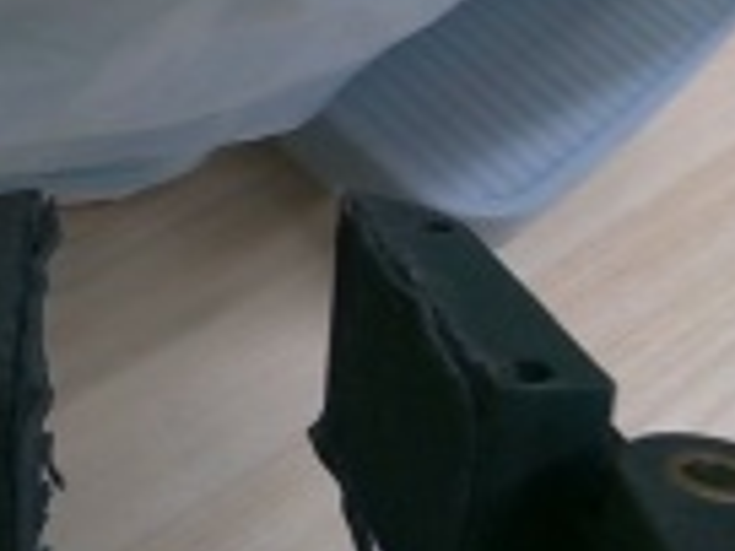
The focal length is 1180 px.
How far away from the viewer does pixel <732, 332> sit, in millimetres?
Approximately 179 millimetres.
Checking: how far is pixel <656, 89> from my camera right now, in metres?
Approximately 0.158 metres.
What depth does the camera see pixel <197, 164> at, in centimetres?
Approximately 16.2 centimetres.
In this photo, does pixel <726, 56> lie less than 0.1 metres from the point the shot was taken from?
No.
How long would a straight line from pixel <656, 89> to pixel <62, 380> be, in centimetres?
Approximately 8.3 centimetres.
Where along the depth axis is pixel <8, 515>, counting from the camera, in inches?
Approximately 3.0 inches.
